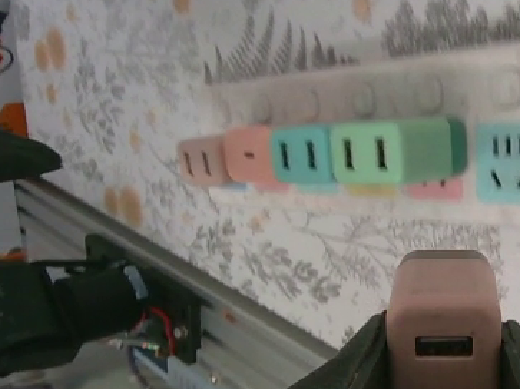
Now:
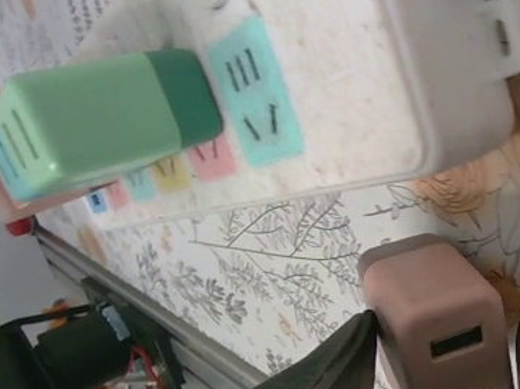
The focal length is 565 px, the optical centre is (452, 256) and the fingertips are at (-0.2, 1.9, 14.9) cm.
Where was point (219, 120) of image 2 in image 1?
[465, 166]
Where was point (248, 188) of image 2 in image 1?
[468, 212]
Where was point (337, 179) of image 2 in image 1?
out of view
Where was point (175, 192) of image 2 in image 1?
[367, 197]
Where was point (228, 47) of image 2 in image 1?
[501, 130]
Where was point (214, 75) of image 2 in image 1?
[474, 139]
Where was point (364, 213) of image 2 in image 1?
[517, 242]
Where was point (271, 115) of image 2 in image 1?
out of view
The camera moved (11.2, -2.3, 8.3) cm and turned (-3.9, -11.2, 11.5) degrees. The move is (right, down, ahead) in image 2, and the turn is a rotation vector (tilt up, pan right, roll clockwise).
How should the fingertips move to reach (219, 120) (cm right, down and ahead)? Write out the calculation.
Match in image 1: (465, 166)
Lens distortion: small
Corrected for the turn = (465, 166) rotated by (3.9, 11.2, -11.5) degrees = (555, 112)
Shift in x = 555 - 219 = 336 px
Pixels from centre = 555 - 452 = 103 px
Depth = (focal length · move right - pixels from centre · move ahead) / shift = (565 · 11.2 - 103 · 8.3) / 336 = (6328 - 854.9) / 336 = 5473.1 / 336 = 16.3 cm
Right of the camera = (x - centre x) · depth / focal length = (219 - 452) · 16.3 / 565 = -6.7 cm
Down from the camera = (y - centre y) · depth / focal length = (120 - 256) · 16.3 / 565 = -3.9 cm
Offset = (right, down, depth) - fingertips = (-6.7, -3.9, 16.3) - (-0.2, 1.9, 14.9) = (-6.5, -5.8, 1.4) cm
Between the fingers? no
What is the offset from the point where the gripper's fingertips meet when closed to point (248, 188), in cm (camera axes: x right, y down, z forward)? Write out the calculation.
Match in image 1: (468, 212)
Lens distortion: small
Corrected for the turn = (468, 212) rotated by (3.9, 11.2, -11.5) degrees = (567, 158)
Shift in x = 567 - 248 = 319 px
Pixels from centre = 567 - 452 = 115 px
Depth = (focal length · move right - pixels from centre · move ahead) / shift = (565 · 11.2 - 115 · 8.3) / 319 = (6328 - 954.5) / 319 = 5373.5 / 319 = 16.8 cm
Right of the camera = (x - centre x) · depth / focal length = (248 - 452) · 16.8 / 565 = -6.1 cm
Down from the camera = (y - centre y) · depth / focal length = (188 - 256) · 16.8 / 565 = -2.0 cm
Offset = (right, down, depth) - fingertips = (-6.1, -2.0, 16.8) - (-0.2, 1.9, 14.9) = (-5.9, -3.9, 1.9) cm
Between the fingers? no
